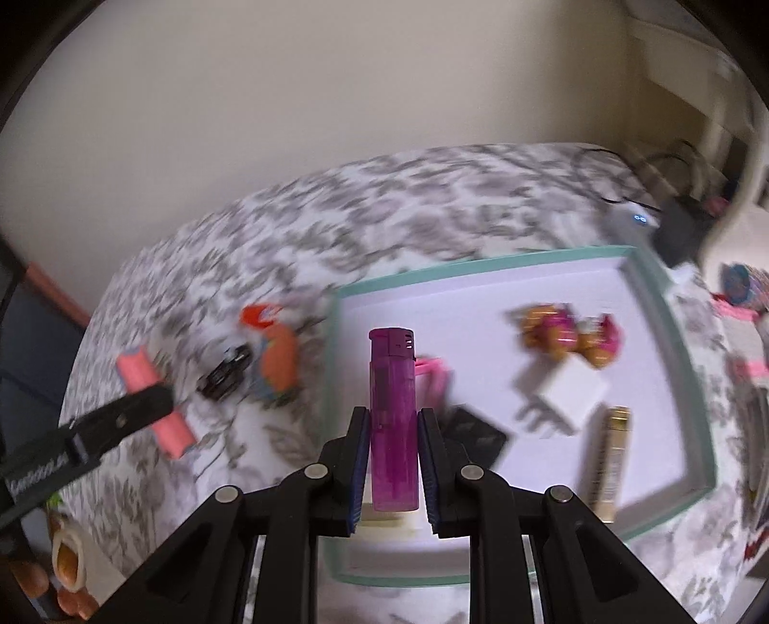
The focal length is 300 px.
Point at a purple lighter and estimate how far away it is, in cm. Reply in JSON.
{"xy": [393, 395], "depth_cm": 11.4}
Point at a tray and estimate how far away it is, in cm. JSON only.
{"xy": [457, 308], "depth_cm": 24.7}
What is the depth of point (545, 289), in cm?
23.5
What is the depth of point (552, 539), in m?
0.052
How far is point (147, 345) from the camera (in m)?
0.345
